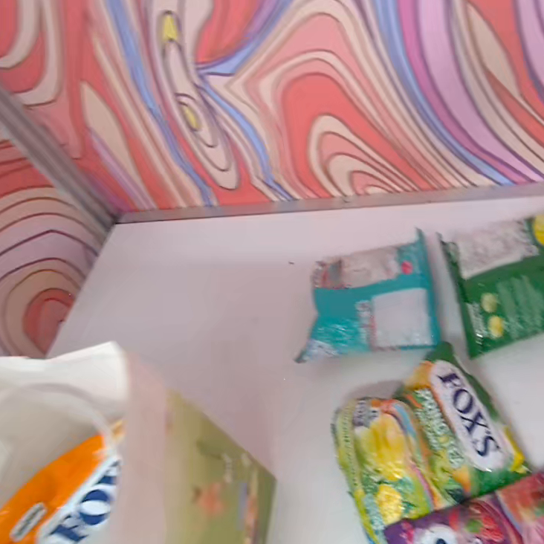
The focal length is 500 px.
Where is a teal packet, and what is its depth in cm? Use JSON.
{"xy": [376, 311], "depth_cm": 51.4}
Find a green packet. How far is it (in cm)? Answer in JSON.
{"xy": [534, 267], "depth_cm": 47.3}
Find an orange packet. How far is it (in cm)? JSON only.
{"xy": [34, 543], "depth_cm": 29.9}
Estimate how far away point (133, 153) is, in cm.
74.2
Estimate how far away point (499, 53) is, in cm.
49.3
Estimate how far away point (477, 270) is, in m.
0.499
